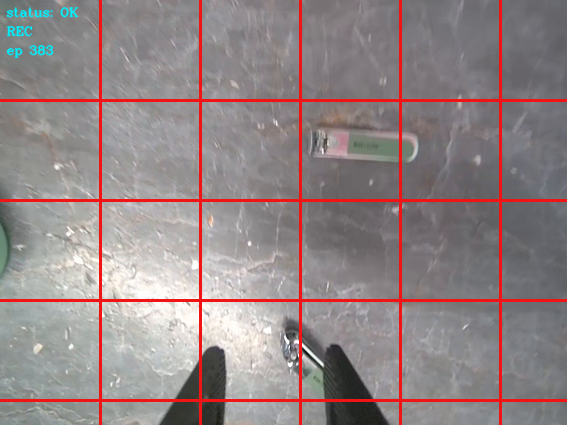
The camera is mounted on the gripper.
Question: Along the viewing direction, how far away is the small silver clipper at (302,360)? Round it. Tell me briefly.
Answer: Approximately 17 cm.

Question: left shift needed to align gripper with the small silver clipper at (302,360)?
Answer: no

